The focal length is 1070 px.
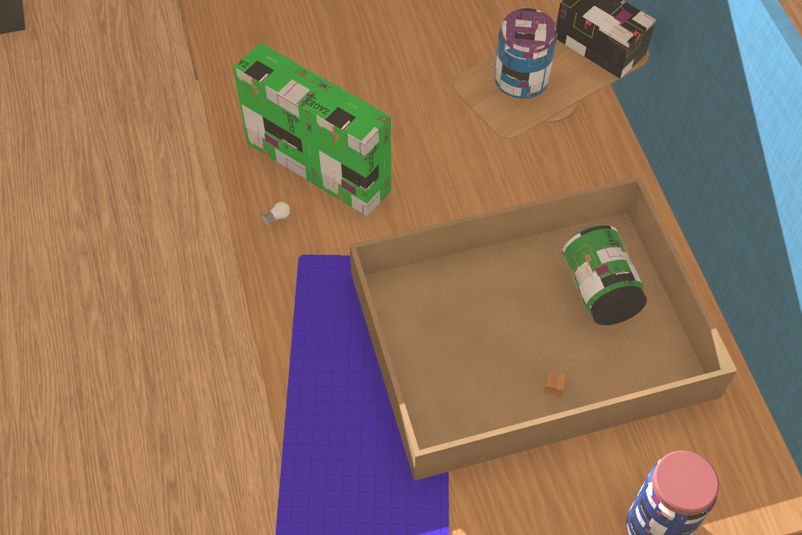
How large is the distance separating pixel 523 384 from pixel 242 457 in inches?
29.99

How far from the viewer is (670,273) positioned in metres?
1.39

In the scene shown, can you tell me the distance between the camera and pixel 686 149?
5.080 ft

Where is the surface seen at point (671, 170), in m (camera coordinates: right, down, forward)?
(0.408, -0.147, 1.617)

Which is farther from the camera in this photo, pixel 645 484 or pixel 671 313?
pixel 671 313

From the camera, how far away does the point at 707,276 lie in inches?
61.94

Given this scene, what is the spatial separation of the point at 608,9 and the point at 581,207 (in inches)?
11.63

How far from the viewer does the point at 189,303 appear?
2108 mm

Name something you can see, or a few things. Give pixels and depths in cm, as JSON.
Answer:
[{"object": "jar", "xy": [604, 274], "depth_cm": 134.5}]

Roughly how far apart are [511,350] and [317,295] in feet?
0.87

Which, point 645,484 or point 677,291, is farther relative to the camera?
point 677,291

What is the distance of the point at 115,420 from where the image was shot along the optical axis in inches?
77.71

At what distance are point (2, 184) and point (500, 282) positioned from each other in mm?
1295

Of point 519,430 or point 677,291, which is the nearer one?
point 519,430

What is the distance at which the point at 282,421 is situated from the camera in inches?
52.17

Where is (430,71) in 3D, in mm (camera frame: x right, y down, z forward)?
(45, -299, 1633)

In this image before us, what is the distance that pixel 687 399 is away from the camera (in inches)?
51.75

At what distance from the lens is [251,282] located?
143.2 centimetres
